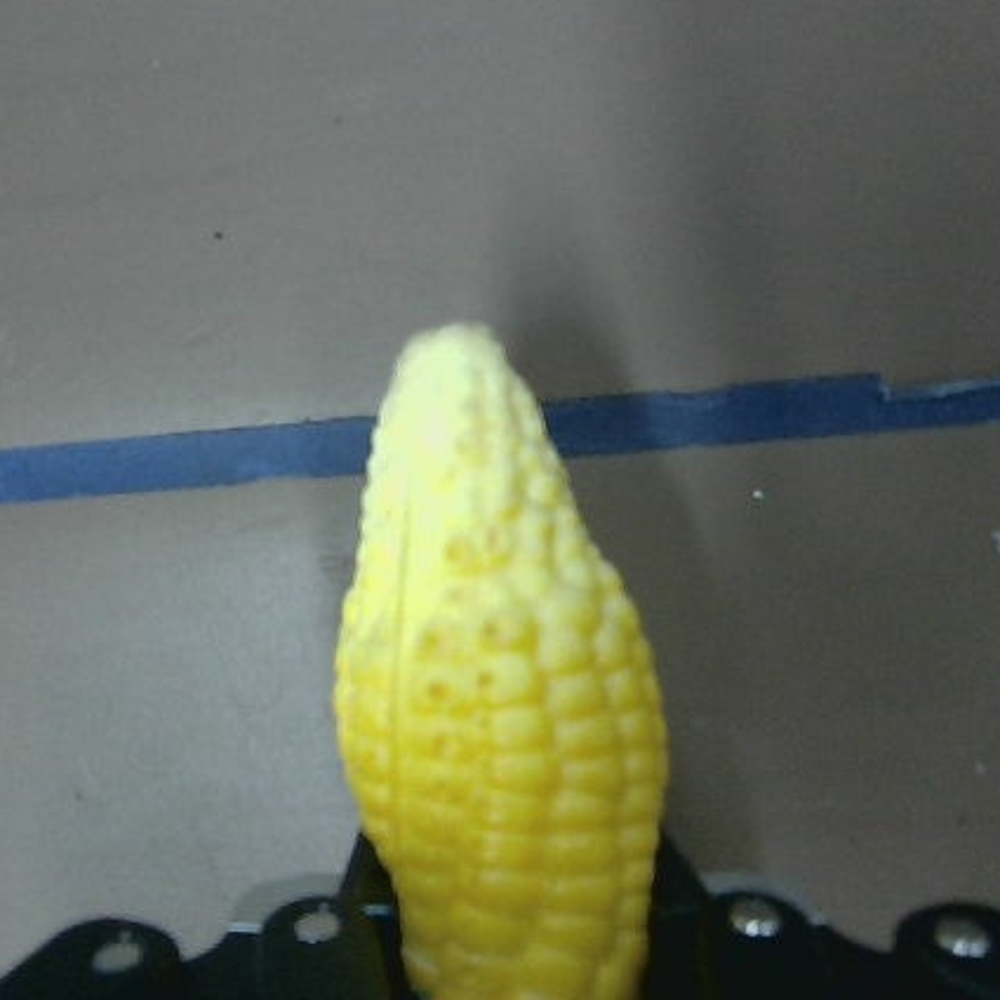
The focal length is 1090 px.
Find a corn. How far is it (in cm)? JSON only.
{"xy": [504, 742], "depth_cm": 12.6}
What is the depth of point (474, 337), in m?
0.152
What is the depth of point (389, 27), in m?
0.206
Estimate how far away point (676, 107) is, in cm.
19.9
